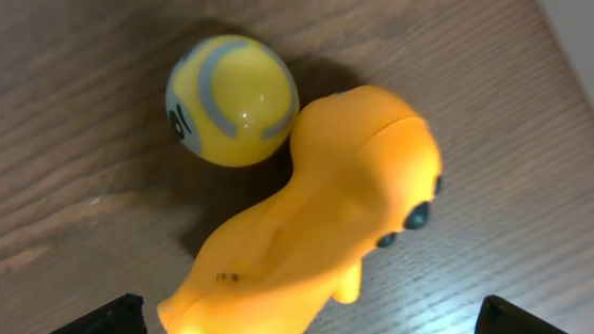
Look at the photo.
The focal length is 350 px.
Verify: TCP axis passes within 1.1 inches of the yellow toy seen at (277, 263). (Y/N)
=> Y
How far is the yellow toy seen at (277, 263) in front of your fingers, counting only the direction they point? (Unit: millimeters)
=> 35
